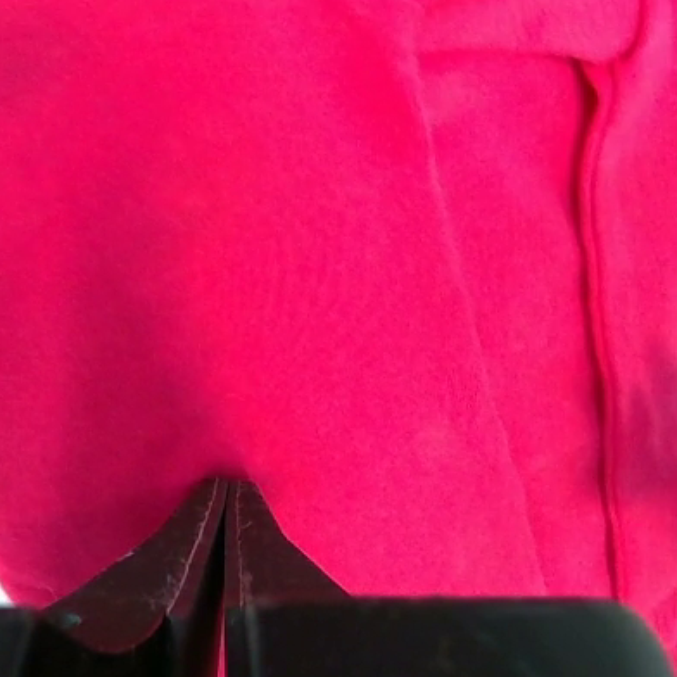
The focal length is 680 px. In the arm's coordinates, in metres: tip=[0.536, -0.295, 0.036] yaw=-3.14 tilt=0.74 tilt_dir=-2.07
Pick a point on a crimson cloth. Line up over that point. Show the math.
Crimson cloth: pixel (444, 265)
Going straight down, the gripper lands at: (226, 489)
Gap right in the image ≈ 0.046 m
Gap up in the image ≈ 0.049 m
Image right, in the arm's axes = (cos(yaw), sin(yaw)) = (cos(-3.14), sin(-3.14)) = (-1.000, -0.002)
Image up, in the arm's axes = (-sin(yaw), cos(yaw)) = (0.002, -1.000)
Move = gap right * image right + gap up * image up = 0.046 * (-1.000, -0.002) + 0.049 * (0.002, -1.000) = (-0.046, -0.049) m
Goal = tip + move = (0.536, -0.295) + (-0.046, -0.049) = (0.490, -0.344) m
Length of the move = sqrt((-0.046)^2 + (-0.049)^2) = 0.067 m
Lined up before moving (within 0.02 m)? 0.067 >= 0.02, so no
